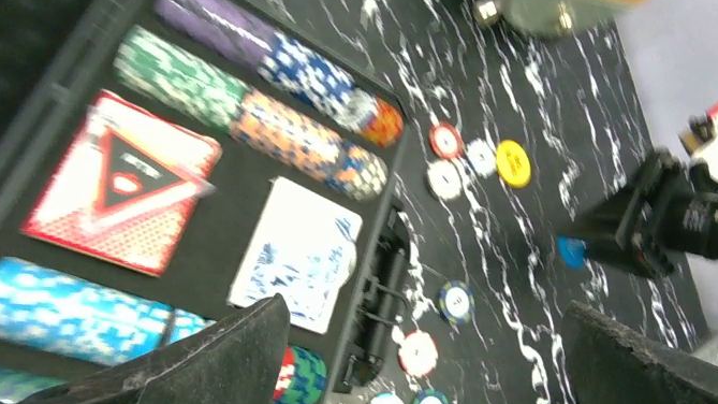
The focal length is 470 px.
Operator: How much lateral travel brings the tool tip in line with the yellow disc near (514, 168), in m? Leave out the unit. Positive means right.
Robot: 0.100
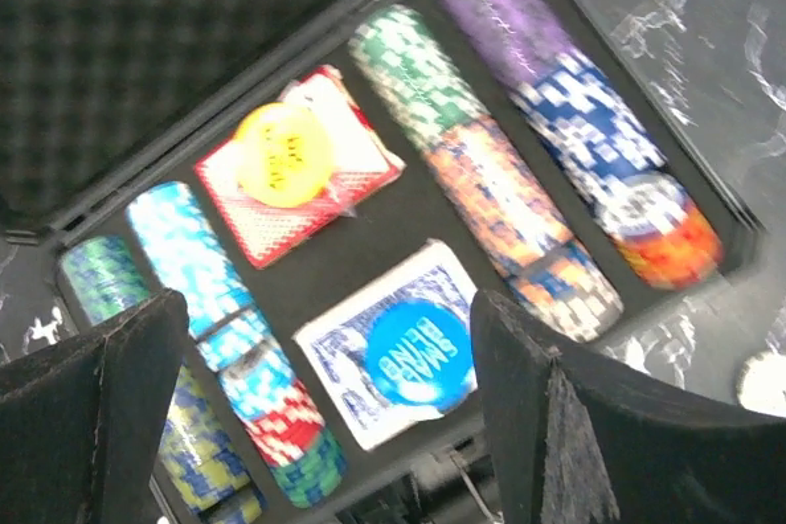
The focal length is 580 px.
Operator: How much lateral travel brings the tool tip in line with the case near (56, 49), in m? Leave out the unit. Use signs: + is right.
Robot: -0.150
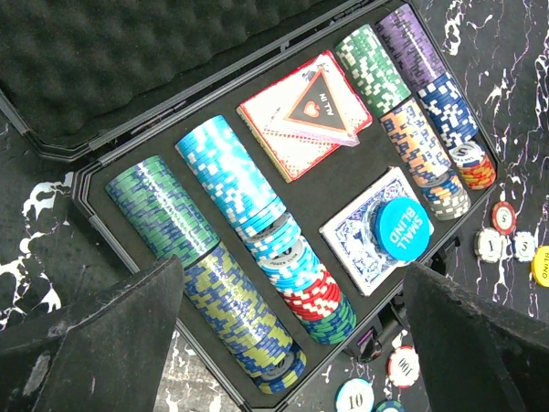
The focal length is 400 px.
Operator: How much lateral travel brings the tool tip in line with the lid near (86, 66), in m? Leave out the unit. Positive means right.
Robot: -0.121
